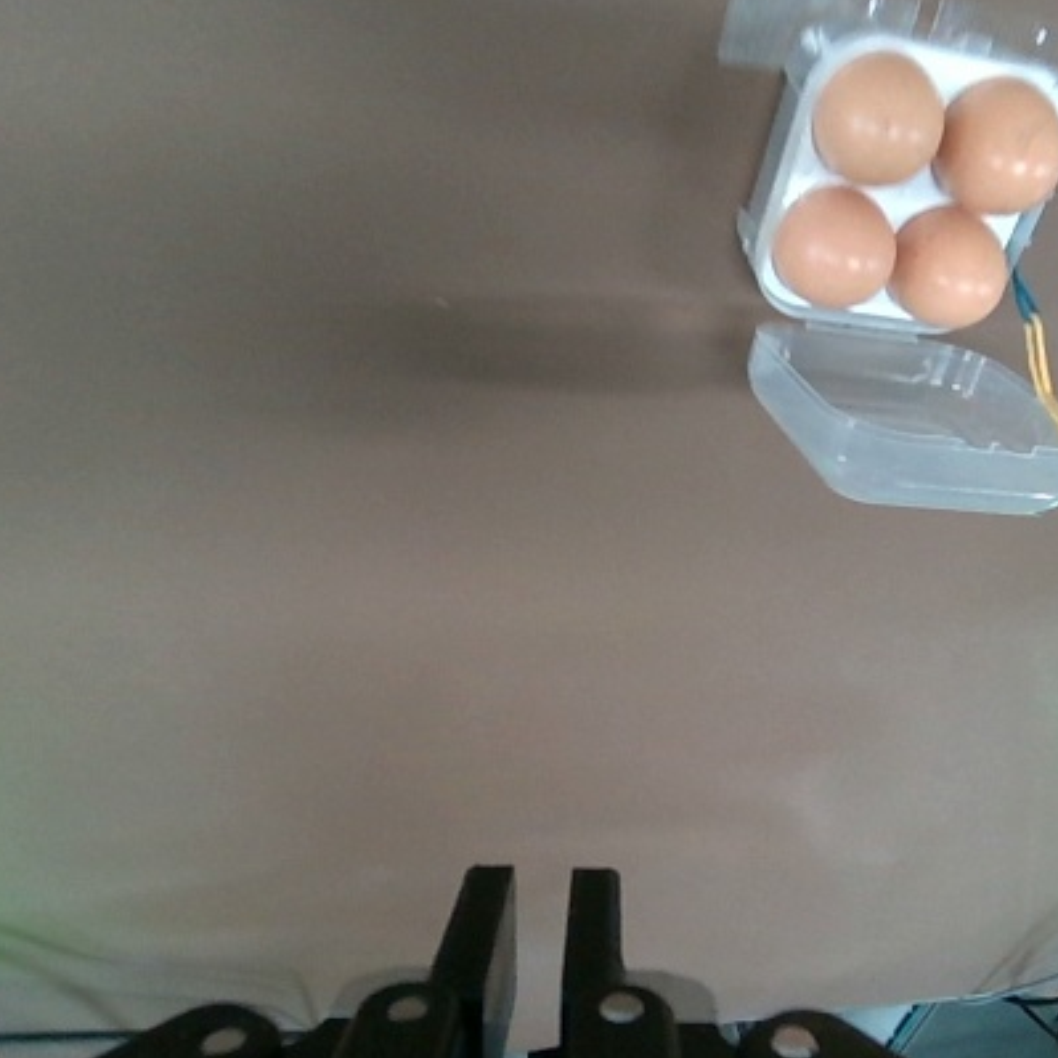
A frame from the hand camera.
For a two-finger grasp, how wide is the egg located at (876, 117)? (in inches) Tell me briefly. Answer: The egg located at (876, 117): about 1.6 in.
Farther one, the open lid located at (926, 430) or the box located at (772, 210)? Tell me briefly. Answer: The box sits farther back.
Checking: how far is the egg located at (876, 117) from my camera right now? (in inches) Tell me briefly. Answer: About 13.0 in from the camera.
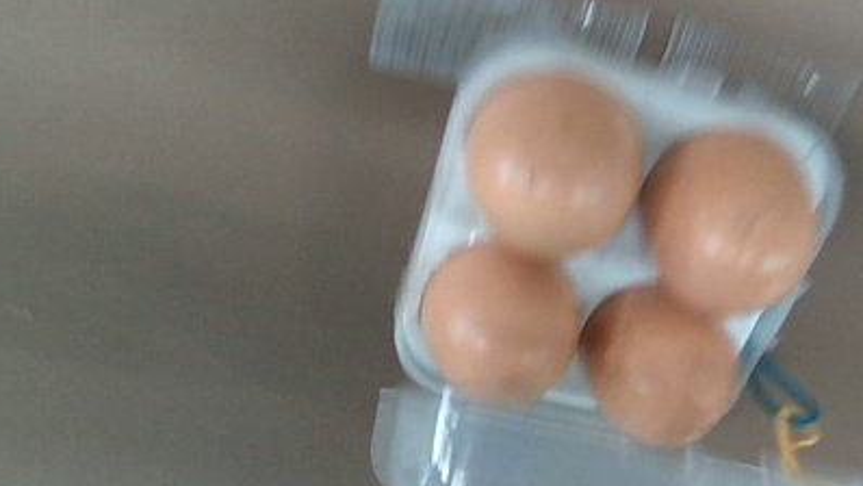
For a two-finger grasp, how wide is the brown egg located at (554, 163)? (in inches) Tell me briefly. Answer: The brown egg located at (554, 163): about 1.7 in.
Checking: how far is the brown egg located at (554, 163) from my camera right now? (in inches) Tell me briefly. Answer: About 7.5 in from the camera.
